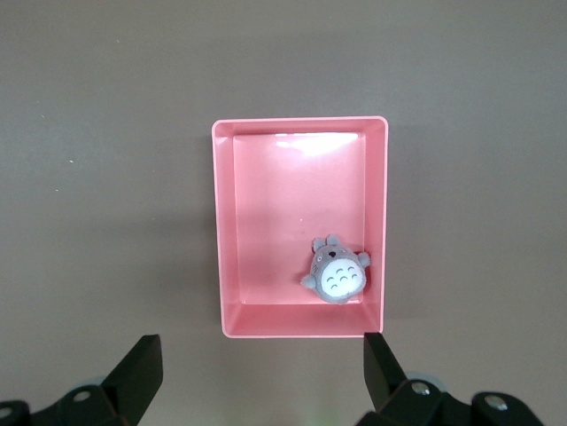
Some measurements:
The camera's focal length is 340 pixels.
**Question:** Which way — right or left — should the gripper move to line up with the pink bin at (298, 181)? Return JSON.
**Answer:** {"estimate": "right"}

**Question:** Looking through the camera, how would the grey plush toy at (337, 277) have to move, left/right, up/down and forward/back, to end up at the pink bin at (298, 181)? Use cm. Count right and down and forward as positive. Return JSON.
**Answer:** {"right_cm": -6, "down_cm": -15, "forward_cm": 5}

